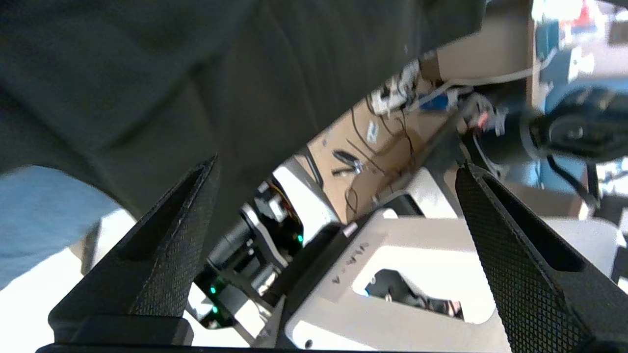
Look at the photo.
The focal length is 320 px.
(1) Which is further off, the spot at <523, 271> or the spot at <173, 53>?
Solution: the spot at <173, 53>
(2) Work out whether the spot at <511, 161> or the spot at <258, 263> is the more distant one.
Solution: the spot at <258, 263>
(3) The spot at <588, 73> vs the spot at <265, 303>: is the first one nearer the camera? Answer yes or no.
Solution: no
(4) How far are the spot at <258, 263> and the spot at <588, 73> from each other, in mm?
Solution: about 1200 millimetres
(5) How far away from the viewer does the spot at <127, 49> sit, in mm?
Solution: about 176 millimetres
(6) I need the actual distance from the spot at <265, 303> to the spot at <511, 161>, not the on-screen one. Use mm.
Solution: about 420 millimetres
